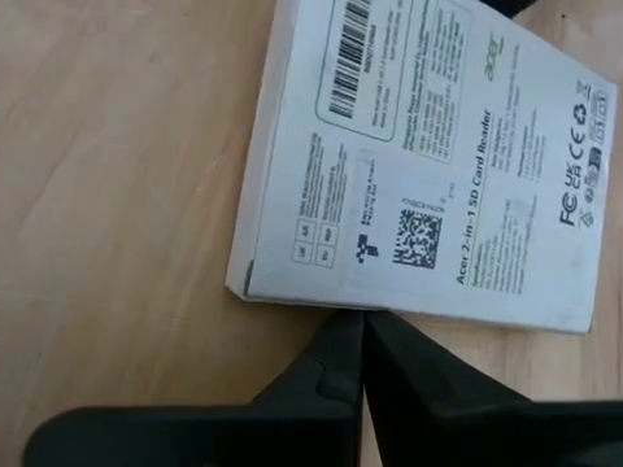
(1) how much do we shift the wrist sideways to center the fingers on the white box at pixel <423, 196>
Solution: 1.4 centimeters right, approximately.
